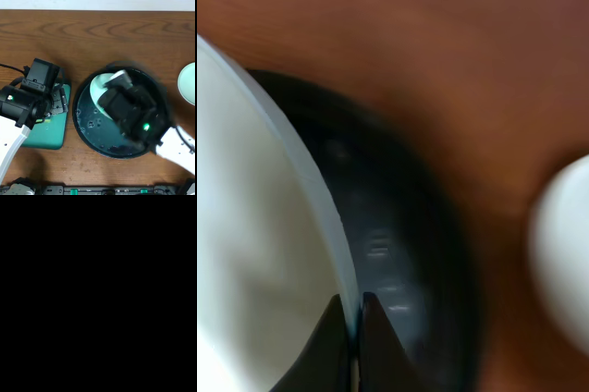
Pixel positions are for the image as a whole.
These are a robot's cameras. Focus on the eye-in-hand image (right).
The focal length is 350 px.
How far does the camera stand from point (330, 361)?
0.06 meters

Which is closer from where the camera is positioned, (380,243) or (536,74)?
(380,243)

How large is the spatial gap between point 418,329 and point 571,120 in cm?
25.5

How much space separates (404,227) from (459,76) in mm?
159

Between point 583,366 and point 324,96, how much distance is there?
30.8cm

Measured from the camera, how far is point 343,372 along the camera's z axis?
0.06 m

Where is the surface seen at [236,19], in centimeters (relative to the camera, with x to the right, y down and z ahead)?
(-13.8, -15.5, 29.4)

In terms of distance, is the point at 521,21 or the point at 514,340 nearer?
the point at 514,340

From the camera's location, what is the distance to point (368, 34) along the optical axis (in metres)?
0.33

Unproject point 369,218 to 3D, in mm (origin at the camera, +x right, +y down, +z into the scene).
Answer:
(-19, 18, 279)

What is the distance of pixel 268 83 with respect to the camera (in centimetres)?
28.5

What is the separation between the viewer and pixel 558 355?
302mm

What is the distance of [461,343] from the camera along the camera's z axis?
10.80 inches

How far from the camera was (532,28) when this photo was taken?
386mm

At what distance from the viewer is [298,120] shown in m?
0.28

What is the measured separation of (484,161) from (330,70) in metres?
0.16

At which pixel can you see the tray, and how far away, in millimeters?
(407, 239), 283 millimeters

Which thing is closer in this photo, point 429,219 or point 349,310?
point 349,310
